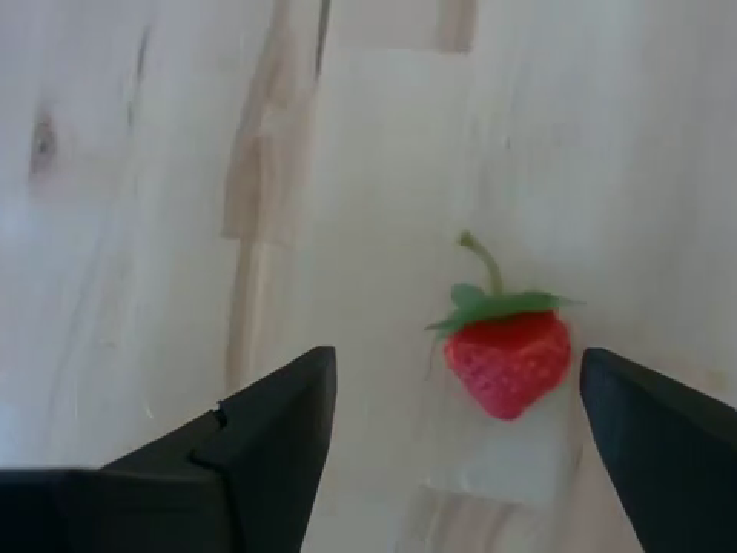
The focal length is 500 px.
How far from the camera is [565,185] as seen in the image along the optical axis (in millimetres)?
143

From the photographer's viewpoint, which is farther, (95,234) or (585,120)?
(95,234)

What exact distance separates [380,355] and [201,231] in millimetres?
67

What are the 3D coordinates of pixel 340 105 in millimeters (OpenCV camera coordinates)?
(-8, -52, 154)

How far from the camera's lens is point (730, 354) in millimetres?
134

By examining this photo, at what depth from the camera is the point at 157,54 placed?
16.4cm

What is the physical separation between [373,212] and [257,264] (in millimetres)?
39

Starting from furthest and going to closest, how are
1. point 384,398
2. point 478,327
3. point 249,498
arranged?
point 384,398, point 478,327, point 249,498

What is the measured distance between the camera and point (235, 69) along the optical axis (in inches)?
6.28

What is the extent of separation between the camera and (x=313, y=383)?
8.8cm

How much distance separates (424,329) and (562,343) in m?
0.04

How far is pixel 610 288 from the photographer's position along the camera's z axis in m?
0.14

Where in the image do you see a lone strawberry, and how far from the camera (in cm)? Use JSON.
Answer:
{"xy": [508, 357], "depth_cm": 11.7}

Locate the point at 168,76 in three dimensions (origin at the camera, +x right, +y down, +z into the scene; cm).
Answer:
(-6.3, -6.3, 16.3)

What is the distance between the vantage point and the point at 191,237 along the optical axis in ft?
0.53

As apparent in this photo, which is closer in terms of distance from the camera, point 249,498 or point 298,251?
point 249,498

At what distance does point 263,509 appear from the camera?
0.230 feet

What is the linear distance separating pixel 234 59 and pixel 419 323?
3.95 inches
